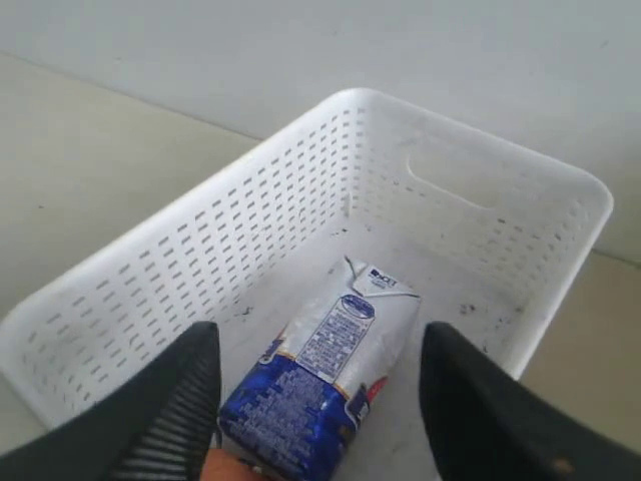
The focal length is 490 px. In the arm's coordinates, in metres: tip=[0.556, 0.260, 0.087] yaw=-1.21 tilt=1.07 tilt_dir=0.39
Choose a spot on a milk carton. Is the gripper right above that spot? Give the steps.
Milk carton: at (321, 377)
Where the gripper would land: (328, 455)
Gap right in the image ≈ -0.003 m
Gap up in the image ≈ 0.027 m
Image right, in the arm's axes = (cos(yaw), sin(yaw)) = (cos(-1.21), sin(-1.21)) = (0.353, -0.936)
Image up, in the arm's axes = (-sin(yaw), cos(yaw)) = (0.936, 0.353)
Move = gap right · image right + gap up · image up = -0.003 · (0.353, -0.936) + 0.027 · (0.936, 0.353) = (0.024, 0.012) m
Goal = tip + move = (0.556, 0.260) + (0.024, 0.012) = (0.580, 0.272) m
Distance to move = √(0.024² + 0.012²) = 0.027 m
Lined up (within 0.02 m)? 0.027 ≥ 0.02, so no
